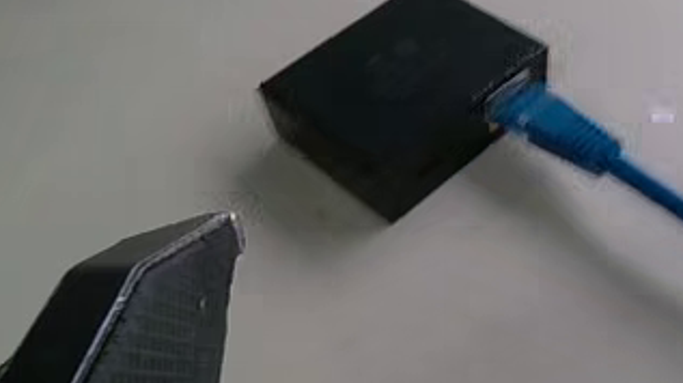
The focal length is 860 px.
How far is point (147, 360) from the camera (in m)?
0.07
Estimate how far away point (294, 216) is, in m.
0.20
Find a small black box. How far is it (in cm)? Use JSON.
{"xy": [380, 104], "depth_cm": 20.2}
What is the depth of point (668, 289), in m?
0.17
